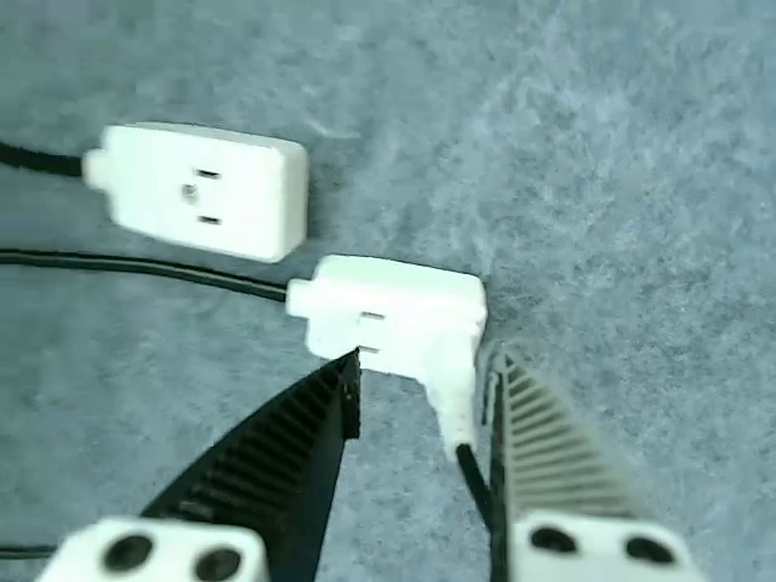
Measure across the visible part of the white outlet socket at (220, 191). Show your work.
True span ≈ 5.6 cm
Edge pixels: (84, 170), (306, 205)
Span in the image = sqrt((306 - 84)^2 + (205 - 170)^2) = 225 px
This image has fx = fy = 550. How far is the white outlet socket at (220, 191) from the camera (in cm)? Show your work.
Distance = focal length * true span / span in the image = 550 * 5.6 / 225 = 13.7 cm
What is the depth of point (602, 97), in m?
0.142
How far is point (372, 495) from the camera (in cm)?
20.4
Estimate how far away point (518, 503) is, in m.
0.082
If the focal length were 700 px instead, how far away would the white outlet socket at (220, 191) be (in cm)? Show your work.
Distance = focal length * true span / span in the image = 700 * 5.6 / 225 = 17.4 cm
